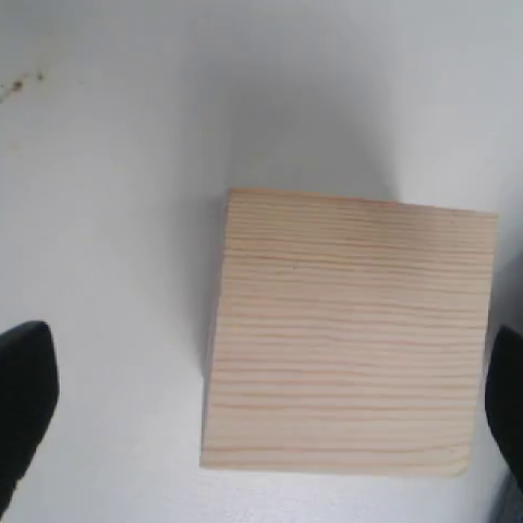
the wooden cube est. width	8 cm
